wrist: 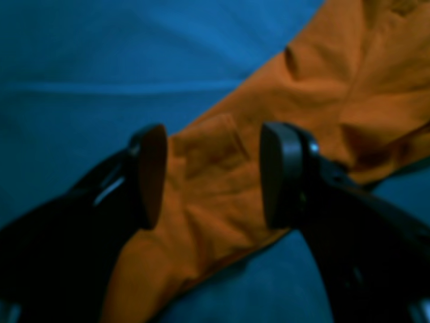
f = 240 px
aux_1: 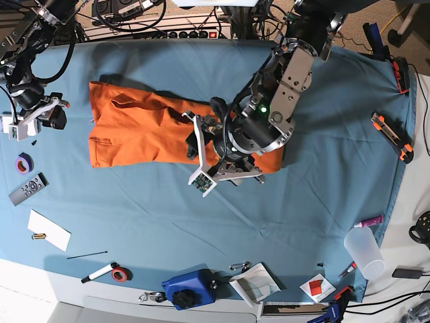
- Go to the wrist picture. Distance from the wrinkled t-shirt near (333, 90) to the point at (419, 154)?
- ~0.095 m
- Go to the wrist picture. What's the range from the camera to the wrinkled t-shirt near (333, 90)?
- ~0.204 m
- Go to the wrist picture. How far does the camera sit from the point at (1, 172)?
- ~0.237 m
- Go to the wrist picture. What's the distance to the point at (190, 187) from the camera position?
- ~0.197 m
